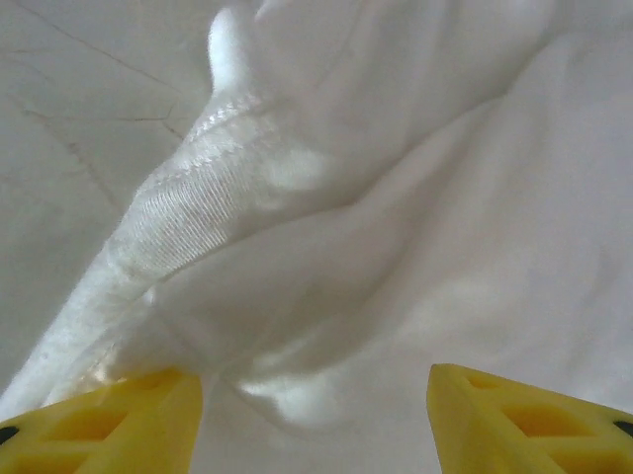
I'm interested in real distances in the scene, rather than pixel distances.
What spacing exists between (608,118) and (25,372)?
0.210 m

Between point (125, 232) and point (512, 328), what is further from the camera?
point (512, 328)

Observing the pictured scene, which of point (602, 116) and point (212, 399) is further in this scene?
point (602, 116)

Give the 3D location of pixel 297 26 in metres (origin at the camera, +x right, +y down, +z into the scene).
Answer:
(-0.003, -0.053, 0.096)

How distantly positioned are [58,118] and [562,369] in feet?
0.667

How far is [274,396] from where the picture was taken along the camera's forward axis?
0.113 metres

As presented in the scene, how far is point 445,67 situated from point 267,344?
0.319 feet

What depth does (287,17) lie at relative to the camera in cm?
9.4

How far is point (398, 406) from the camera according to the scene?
0.130 metres

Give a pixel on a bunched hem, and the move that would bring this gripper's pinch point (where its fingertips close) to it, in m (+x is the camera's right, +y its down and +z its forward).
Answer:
[189, 197], offset (-0.028, -0.044, -0.005)

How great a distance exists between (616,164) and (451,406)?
14.3 cm

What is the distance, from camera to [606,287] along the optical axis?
0.172m

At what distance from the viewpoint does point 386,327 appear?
0.403 feet

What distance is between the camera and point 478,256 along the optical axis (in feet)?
0.446

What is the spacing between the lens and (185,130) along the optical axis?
90 millimetres

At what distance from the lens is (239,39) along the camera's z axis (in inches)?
3.50

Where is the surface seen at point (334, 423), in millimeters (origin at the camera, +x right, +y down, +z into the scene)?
(8, 59, 123)

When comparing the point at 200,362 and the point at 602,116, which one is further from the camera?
the point at 602,116
